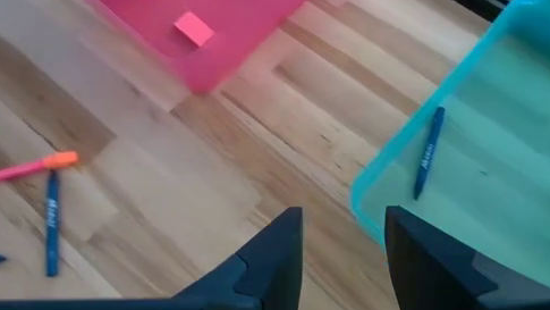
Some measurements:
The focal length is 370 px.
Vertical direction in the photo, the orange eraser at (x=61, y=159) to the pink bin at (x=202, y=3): up.
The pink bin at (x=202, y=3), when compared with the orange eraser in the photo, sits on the right.
